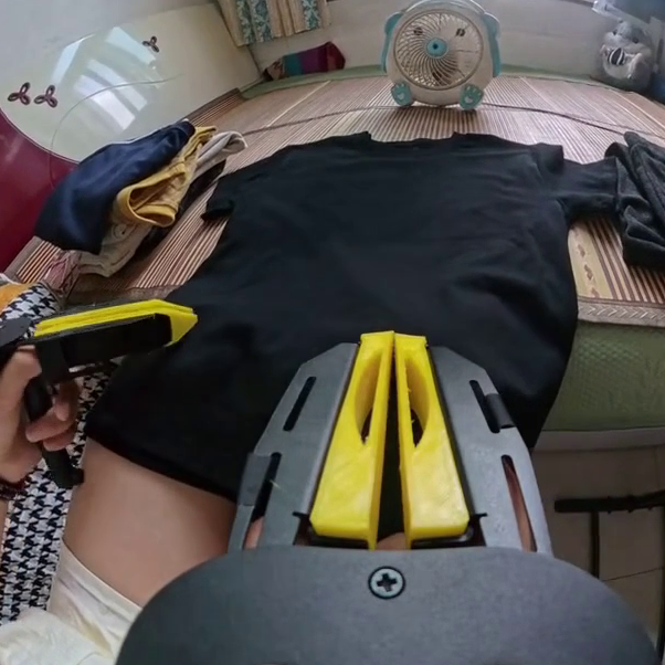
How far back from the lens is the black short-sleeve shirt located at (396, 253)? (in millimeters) 366
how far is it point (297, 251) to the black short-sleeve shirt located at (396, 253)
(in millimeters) 131
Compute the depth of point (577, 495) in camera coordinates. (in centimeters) 53.1
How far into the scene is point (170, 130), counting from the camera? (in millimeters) 550
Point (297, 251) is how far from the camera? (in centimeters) 41.0
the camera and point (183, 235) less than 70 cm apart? Yes.
